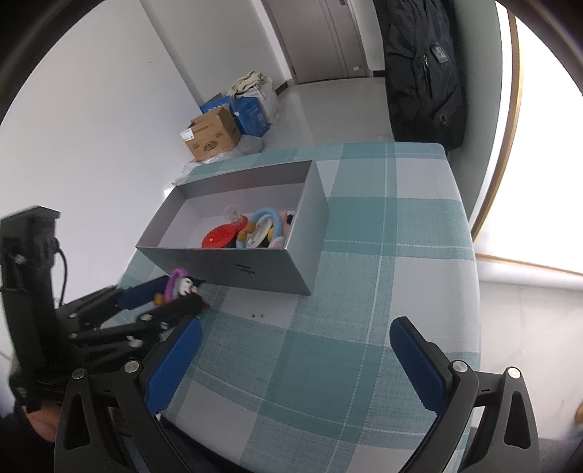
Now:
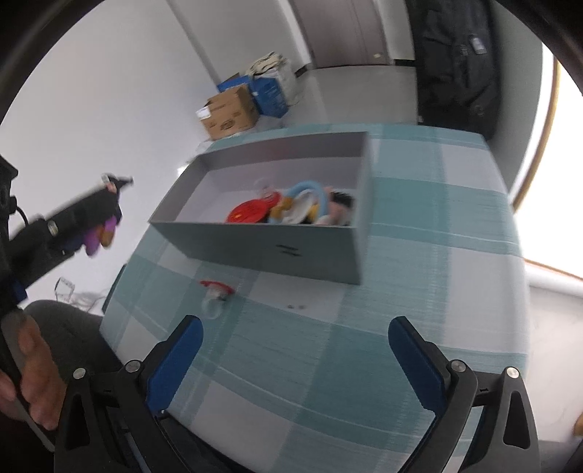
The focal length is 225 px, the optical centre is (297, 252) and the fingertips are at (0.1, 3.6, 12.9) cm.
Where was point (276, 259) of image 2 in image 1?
[240, 276]
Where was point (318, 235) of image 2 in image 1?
[265, 256]
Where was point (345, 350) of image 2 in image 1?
[298, 352]
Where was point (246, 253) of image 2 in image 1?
[216, 272]
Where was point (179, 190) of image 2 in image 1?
[161, 218]
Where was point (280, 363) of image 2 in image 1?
[246, 363]
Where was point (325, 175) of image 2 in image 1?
[282, 200]
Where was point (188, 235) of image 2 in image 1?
[169, 258]
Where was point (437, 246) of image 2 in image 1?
[385, 257]
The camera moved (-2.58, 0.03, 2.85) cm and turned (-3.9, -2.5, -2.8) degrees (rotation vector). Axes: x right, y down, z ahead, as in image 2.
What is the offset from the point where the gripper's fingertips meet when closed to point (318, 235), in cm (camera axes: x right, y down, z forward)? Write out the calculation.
In image 1: (265, 256)
Lens distortion: small
Without the rotation = (265, 256) rotated by (3.9, 2.5, 2.8) degrees = (275, 239)
Shift in x = 275 - 318 = -43 px
Pixels from centre = 275 - 297 = -22 px
Depth = (focal length × move right - pixels from centre × move ahead) / shift = (225 × (-2.58) - (-22) × 2.85) / (-43) = (-580.5 - (-62.7)) / (-43) = -517.8 / (-43) = 12.0 cm
Right of the camera = (x - centre x) × depth / focal length = (318 - 297) × 12.0 / 225 = 1.1 cm
Down from the camera = (y - centre y) × depth / focal length = (235 - 252) × 12.0 / 225 = -0.9 cm
Offset = (right, down, depth) - fingertips = (1.1, -0.9, 12.0) - (0.1, 3.6, 12.9) = (1.0, -4.5, -0.9) cm
Is that point where the fingertips would close? no
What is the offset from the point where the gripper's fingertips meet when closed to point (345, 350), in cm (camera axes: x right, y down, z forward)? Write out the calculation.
In image 1: (298, 352)
Lens distortion: too large to triangulate
Estimated depth ≈ 13.0 cm
Right of the camera ≈ 3.0 cm
Down from the camera ≈ 6.2 cm
Offset = (right, down, depth) - fingertips = (3.0, 6.2, 13.0) - (0.1, 3.6, 12.9) = (2.9, 2.6, 0.1) cm
Is that point where the fingertips would close? no
